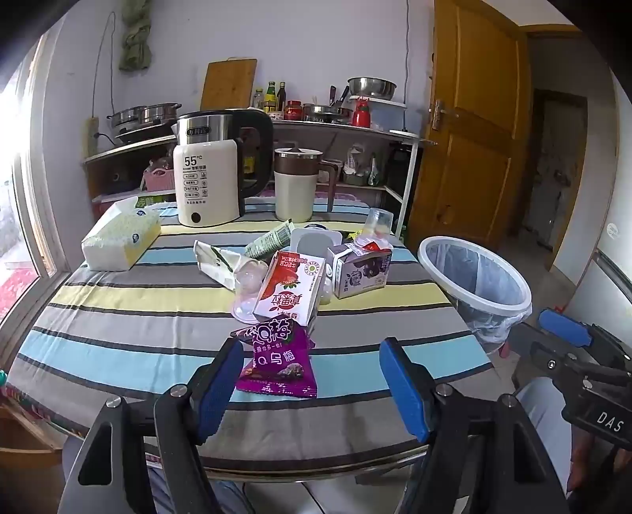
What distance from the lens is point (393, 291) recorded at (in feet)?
0.988

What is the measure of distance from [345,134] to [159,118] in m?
1.085

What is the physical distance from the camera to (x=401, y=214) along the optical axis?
114.0 centimetres

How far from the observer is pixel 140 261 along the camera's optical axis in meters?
0.311

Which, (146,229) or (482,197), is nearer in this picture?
(146,229)

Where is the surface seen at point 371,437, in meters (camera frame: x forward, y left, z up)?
(0.145, -0.042, -0.117)

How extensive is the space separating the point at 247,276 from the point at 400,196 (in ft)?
3.756

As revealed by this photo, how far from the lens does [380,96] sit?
0.988m

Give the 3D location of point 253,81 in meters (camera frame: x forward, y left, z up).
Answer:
(1.045, 0.349, 1.137)

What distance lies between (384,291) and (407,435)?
0.187 m

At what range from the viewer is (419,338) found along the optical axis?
0.235 metres

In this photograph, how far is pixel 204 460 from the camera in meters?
0.117

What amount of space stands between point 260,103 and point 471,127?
47.71 inches

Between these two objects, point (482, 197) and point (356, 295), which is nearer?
point (356, 295)

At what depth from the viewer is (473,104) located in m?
0.869

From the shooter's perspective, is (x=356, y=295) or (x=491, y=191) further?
(x=491, y=191)

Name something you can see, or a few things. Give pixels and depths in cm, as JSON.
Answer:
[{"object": "white tub", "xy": [313, 241], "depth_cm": 30.2}, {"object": "white bin", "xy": [476, 277], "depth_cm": 46.0}, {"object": "purple carton", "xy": [359, 269], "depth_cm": 27.0}, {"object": "striped table", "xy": [130, 340], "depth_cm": 19.3}, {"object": "tissue pack", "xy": [121, 239], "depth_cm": 26.9}, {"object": "cream kettle", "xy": [209, 174], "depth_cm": 37.6}]

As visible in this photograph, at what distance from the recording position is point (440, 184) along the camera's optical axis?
1.169m
